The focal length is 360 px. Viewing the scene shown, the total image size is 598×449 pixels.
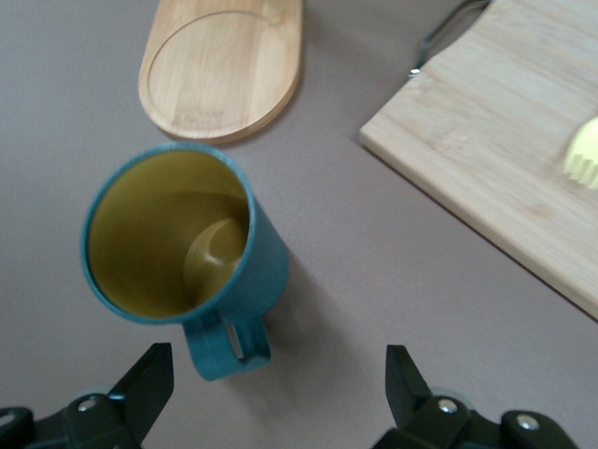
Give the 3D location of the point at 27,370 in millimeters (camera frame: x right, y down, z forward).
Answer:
(-192, 99, 251)

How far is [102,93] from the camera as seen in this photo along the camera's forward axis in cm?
32.1

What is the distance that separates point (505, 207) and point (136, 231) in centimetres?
21.3

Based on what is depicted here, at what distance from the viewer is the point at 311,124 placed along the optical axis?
0.28m

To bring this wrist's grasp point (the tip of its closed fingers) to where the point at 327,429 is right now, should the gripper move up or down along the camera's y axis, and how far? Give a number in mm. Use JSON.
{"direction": "down", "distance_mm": 56}

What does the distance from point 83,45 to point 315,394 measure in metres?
0.37

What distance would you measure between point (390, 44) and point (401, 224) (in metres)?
0.15

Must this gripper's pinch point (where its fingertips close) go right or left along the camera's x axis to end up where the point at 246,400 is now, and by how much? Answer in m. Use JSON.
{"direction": "left", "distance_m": 0.024}

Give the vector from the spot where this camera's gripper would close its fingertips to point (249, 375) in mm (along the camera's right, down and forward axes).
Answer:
(-23, 31, 64)

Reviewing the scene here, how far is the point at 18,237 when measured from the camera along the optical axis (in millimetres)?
287

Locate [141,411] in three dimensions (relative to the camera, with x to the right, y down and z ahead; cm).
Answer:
(-5.5, 6.2, 12.2)

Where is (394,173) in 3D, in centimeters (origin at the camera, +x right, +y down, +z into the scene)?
(6.6, -3.9, 25.6)

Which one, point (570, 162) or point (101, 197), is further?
point (570, 162)

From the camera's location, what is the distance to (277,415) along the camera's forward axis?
218 millimetres

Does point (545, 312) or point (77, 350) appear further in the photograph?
point (77, 350)

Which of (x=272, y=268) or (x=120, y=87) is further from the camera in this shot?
(x=120, y=87)

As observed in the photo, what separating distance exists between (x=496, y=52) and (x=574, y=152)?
8.9 centimetres

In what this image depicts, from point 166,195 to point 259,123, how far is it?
115 millimetres

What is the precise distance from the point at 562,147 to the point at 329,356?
0.20 m

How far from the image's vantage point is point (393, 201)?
25.0 cm

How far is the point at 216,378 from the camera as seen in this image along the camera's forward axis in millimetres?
160

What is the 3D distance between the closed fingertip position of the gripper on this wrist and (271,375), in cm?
7.0

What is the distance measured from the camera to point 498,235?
221 mm

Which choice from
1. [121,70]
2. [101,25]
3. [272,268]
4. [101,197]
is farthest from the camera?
[101,25]

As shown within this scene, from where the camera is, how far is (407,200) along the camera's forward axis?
249mm

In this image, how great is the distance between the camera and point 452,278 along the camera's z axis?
0.749 feet

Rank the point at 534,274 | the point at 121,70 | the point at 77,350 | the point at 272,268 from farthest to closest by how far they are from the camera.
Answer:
the point at 121,70 > the point at 77,350 > the point at 534,274 > the point at 272,268
